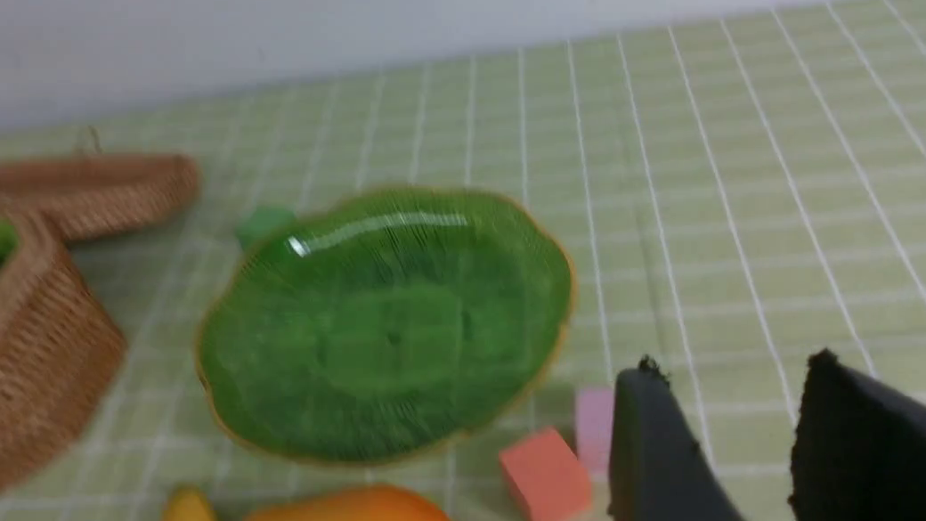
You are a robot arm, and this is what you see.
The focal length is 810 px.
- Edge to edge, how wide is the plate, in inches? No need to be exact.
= 10
